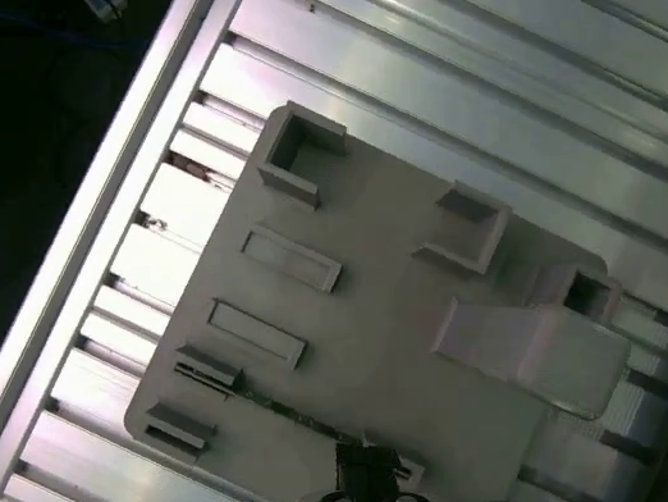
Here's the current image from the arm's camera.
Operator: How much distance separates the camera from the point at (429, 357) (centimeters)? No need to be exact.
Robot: Close to 29 cm.
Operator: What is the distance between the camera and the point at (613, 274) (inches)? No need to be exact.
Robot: The camera is 12 in from the point at (613, 274).
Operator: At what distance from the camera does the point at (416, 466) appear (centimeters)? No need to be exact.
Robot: About 26 cm.
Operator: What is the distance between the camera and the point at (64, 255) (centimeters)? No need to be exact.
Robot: Looks like 29 cm.
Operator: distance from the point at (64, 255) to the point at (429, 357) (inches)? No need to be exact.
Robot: They're about 9 in apart.
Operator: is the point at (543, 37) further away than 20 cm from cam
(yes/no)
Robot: Yes
